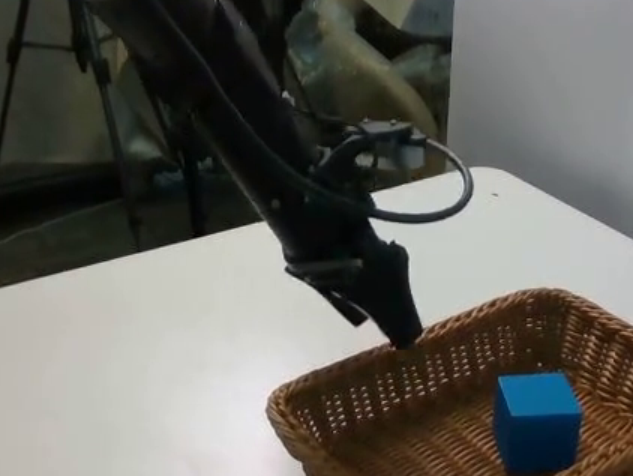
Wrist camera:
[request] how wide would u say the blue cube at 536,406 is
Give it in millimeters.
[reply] 62 millimeters
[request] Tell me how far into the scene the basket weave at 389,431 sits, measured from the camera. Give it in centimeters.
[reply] 69.7 centimeters
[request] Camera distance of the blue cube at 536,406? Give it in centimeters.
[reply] 63.8 centimeters
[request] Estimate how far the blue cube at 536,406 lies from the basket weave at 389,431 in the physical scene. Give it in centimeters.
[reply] 11.9 centimeters
